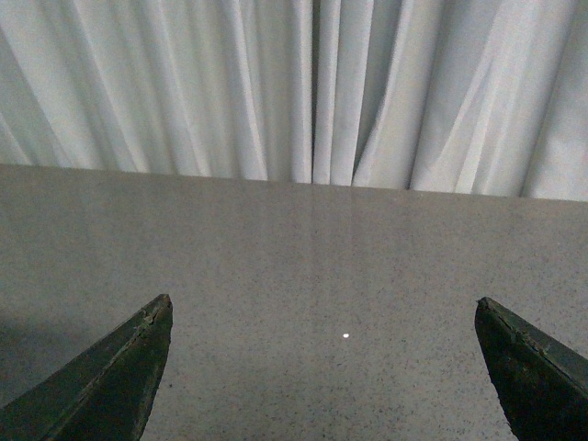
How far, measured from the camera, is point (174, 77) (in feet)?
2.052

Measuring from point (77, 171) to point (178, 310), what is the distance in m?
0.517

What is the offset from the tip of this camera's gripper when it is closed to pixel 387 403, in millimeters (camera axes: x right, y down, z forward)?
(75, 136, 222)

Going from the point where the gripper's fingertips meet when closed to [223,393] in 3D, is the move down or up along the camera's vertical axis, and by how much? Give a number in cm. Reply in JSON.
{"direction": "down", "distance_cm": 13.3}

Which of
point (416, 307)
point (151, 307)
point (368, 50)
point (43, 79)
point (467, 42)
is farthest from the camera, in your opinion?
point (43, 79)

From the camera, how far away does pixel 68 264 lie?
501mm

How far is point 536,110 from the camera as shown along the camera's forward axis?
556 mm

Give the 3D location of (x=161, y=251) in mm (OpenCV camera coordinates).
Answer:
(-191, 38, 523)

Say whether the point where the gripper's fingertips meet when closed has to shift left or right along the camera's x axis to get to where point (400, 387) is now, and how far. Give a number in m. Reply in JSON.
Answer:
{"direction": "right", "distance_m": 0.089}

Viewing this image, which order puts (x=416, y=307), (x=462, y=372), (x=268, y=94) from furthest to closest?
(x=268, y=94), (x=416, y=307), (x=462, y=372)

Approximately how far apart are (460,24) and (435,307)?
0.374 meters

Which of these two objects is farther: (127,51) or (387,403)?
(127,51)

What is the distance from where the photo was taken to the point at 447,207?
1.984ft

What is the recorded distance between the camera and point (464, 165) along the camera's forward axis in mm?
599

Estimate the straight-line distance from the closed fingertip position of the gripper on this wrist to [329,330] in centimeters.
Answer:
30.9

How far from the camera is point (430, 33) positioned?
52.0 centimetres

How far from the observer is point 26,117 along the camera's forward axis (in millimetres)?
747

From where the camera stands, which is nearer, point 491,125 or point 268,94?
point 491,125

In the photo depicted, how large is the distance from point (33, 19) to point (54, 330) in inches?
22.36

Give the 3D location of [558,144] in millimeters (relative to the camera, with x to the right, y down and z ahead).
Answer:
(403, -123, 553)

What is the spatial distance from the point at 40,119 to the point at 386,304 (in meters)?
0.764

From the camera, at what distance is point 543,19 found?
48.5 cm

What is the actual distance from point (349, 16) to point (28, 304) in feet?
1.839

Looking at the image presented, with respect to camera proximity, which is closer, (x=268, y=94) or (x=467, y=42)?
(x=467, y=42)

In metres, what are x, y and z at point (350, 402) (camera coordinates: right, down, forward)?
(0.050, 0.159, 0.324)

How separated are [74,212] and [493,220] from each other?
0.689m

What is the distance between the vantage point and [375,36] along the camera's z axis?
1.729 ft
